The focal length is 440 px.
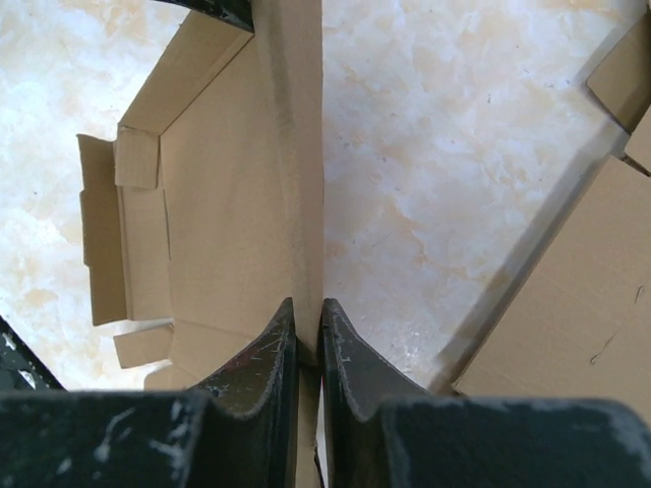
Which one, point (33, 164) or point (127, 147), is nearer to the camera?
point (127, 147)

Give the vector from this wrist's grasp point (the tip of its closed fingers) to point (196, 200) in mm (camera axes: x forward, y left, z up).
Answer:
(102, 69, 46)

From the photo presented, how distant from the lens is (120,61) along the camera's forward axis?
0.311 metres

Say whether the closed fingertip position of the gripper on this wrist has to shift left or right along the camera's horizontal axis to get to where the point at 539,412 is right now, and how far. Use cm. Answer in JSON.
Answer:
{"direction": "right", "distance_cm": 2.0}

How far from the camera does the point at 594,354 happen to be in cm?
27.2

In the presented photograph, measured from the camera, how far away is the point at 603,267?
272mm

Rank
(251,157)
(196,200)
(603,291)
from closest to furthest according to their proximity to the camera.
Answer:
(251,157)
(196,200)
(603,291)

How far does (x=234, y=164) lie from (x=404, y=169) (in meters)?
0.141

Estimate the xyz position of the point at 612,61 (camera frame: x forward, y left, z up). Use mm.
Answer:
(289, -190, 121)

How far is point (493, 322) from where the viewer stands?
0.305 m

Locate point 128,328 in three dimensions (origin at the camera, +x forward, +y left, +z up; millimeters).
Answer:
(308, 139, -60)

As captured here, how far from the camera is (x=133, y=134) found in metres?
0.286

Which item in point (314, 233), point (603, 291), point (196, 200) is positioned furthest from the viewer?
point (603, 291)

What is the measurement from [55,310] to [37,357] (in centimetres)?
3.6

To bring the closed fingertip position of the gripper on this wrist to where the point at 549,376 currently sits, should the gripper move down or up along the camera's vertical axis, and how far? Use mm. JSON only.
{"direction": "down", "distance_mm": 61}

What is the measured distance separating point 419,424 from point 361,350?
0.216ft

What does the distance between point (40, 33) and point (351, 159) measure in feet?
0.791

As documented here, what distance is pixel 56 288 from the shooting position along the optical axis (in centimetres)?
31.0

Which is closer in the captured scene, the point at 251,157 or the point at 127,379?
the point at 251,157

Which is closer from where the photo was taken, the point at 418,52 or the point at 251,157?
the point at 251,157

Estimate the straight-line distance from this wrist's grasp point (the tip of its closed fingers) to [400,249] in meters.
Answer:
0.169

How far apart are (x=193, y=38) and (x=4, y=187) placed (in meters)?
0.217

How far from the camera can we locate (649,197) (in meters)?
0.270

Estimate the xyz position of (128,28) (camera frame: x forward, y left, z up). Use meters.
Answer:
(0.311, 0.140, 0.153)

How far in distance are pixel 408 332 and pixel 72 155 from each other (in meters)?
0.269

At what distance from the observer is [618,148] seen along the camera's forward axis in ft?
1.000

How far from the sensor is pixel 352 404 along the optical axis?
0.218 ft
